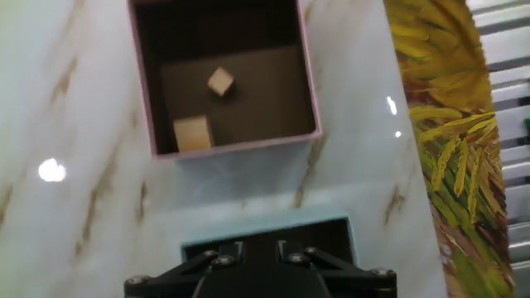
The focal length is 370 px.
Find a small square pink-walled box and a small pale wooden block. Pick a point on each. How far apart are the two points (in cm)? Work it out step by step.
Small square pink-walled box: at (197, 36), depth: about 37.7 cm
Small pale wooden block: at (192, 127), depth: about 34.7 cm
Difference across the image: about 9.4 cm
Depth difference = 37.7 - 34.7 = 3.0 cm
Distance = sqrt(difference across the image^2 + depth difference^2) = sqrt(9.4^2 + 3.0^2) = 9.9 cm
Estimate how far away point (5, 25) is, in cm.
38.0
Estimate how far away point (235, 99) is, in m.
0.38
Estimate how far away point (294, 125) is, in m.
0.38
